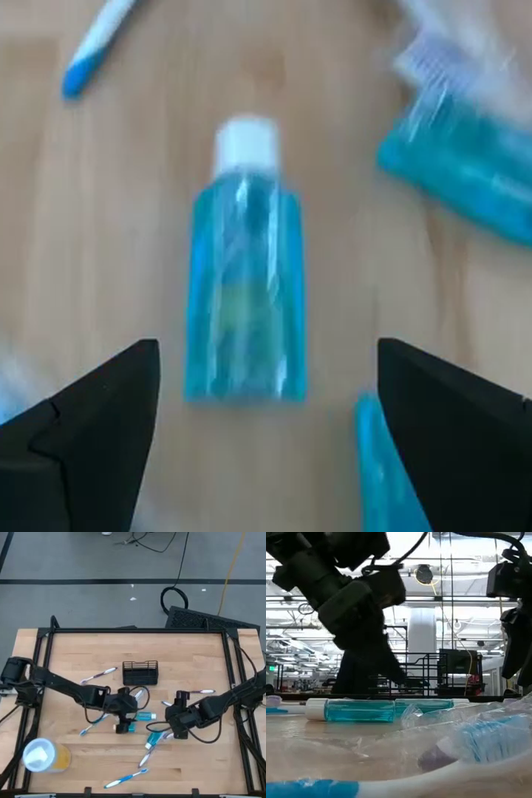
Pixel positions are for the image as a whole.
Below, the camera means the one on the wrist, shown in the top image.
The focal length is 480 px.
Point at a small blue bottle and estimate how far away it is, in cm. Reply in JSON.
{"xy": [245, 281], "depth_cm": 13.8}
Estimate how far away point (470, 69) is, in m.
0.179
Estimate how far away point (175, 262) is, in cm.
16.3
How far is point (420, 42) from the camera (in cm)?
18.5
